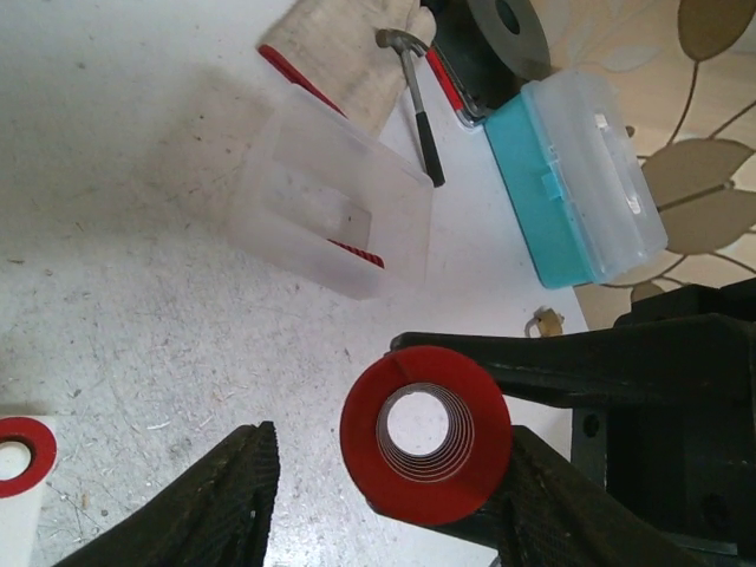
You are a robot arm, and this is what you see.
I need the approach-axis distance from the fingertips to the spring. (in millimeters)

roughly 244 mm

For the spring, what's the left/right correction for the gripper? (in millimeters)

33 mm to the right

